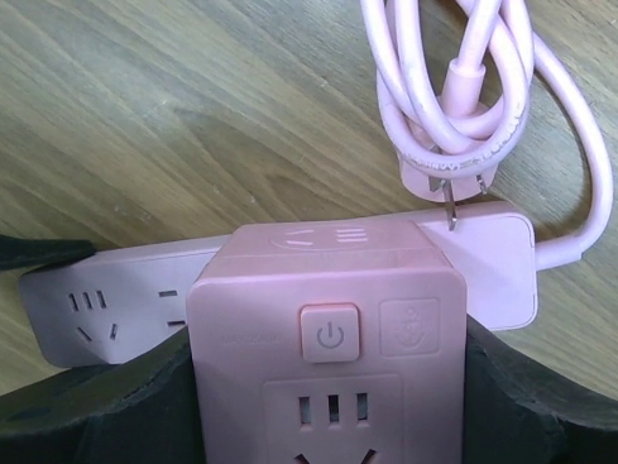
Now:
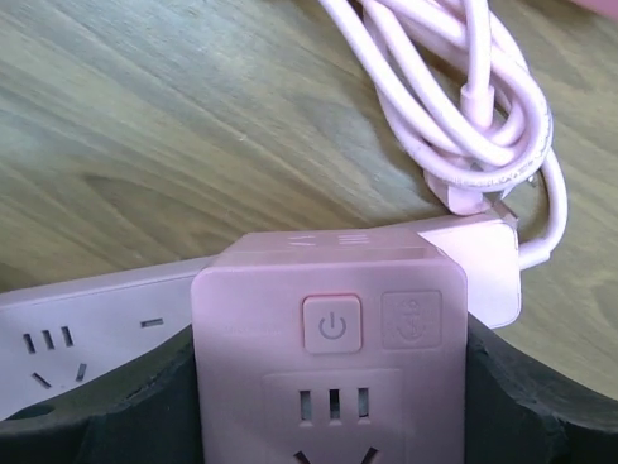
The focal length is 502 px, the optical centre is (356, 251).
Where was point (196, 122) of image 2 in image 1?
[281, 64]
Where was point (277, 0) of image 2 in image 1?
out of view
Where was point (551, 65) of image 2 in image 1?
out of view
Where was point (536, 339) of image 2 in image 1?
out of view
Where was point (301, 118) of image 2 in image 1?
hidden
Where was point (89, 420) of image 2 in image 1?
on the gripper
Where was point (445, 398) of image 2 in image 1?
moved
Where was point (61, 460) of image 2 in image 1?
on the gripper
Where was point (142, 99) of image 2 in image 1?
[233, 38]
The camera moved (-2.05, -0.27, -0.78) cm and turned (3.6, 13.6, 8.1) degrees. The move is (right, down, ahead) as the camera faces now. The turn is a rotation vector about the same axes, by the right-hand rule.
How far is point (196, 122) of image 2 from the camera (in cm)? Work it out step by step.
In image 1: (281, 64)
Lens distortion: small
With the camera's turn undone = (281, 64) rotated by (-3.6, -13.6, -8.1) degrees = (130, 109)
Parallax in x = 130 - 196 = -66 px
Pixels from centre = 130 - 356 = -226 px
Depth = (focal length · move right - pixels from centre · move ahead) / parallax = (502 · (-2.05) - (-226) · (-0.78)) / (-66) = (-1029.1 - 176.28) / (-66) = -1205.38 / (-66) = 18.3 cm
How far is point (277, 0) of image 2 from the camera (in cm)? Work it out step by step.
In image 1: out of view, so can't triangulate
Depth ≈ 17.9 cm
